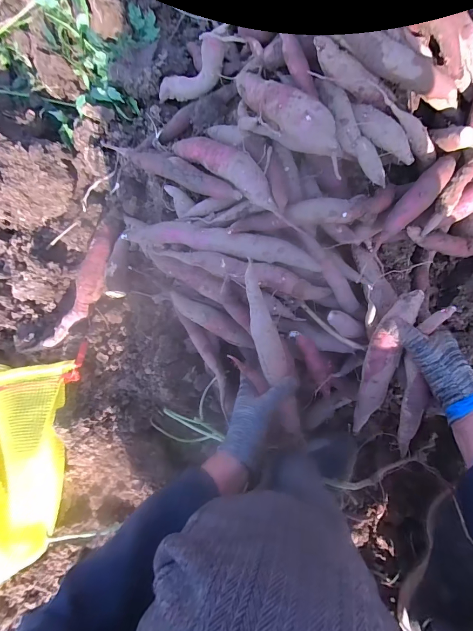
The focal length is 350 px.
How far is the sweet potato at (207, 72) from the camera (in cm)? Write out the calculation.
Opposite edges: (220, 39), (162, 102)
Physical size: about 12.4 cm
Size in the image = sqrt((220 - 162)^2 + (102 - 39)^2) = 86 px
Depth = focal length * physical size / size in the image = 350 * 12.4 / 86 = 50.5 cm
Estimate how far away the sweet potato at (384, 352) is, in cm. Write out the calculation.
Opposite edges: (410, 291), (354, 432)
Physical size: about 19.8 cm
Size in the image = sqrt((410 - 354)^2 + (432 - 291)^2) = 152 px
Depth = focal length * physical size / size in the image = 350 * 19.8 / 152 = 45.6 cm
